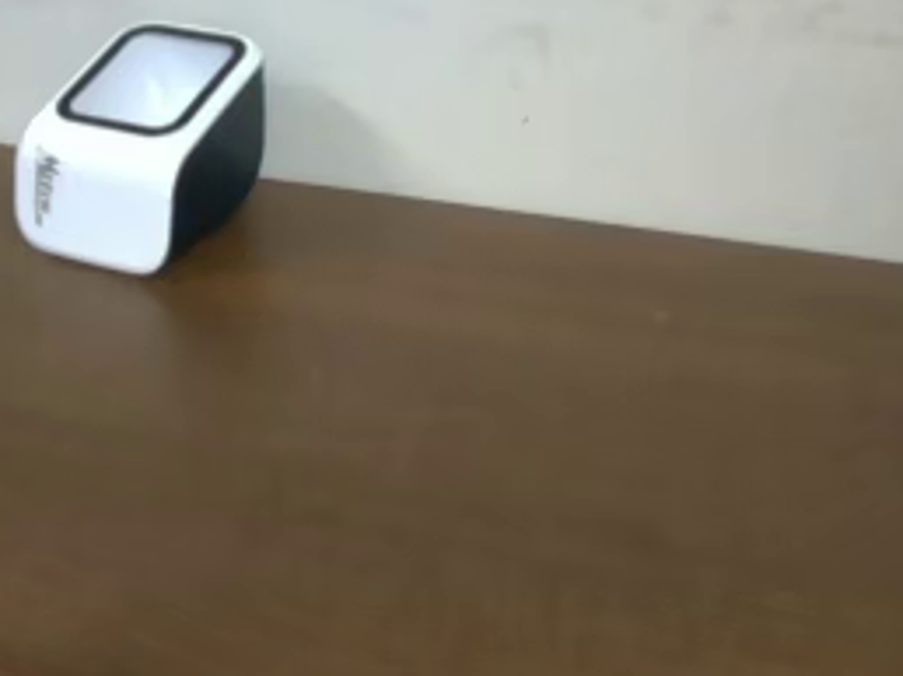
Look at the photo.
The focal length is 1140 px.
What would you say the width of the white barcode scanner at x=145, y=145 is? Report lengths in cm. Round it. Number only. 12
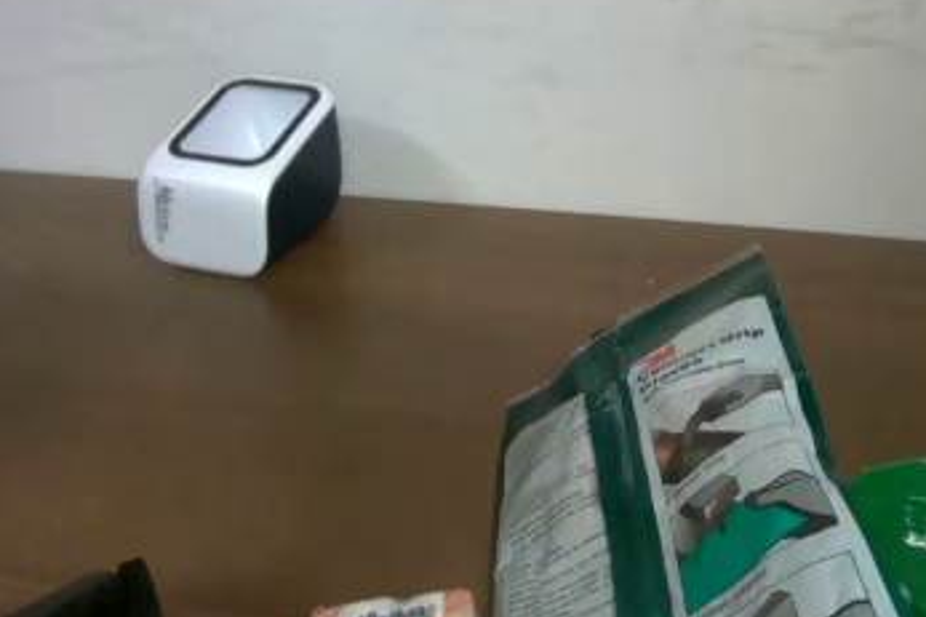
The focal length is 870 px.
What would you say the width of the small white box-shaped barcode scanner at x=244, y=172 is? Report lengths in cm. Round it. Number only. 12
